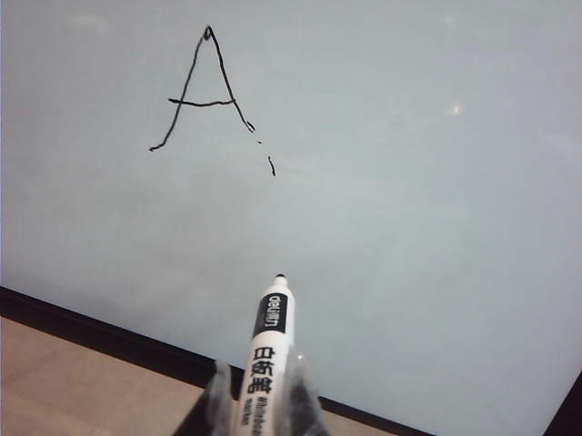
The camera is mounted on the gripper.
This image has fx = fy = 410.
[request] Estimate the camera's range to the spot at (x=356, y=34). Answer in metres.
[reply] 0.281m
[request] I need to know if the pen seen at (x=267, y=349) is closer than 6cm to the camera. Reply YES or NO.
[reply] NO
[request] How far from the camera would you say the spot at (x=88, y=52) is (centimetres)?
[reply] 33.7cm
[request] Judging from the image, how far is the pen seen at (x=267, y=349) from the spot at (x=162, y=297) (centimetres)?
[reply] 34.3cm
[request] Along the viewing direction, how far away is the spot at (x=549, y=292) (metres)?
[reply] 0.312m
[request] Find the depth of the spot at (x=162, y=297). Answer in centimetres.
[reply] 41.9cm
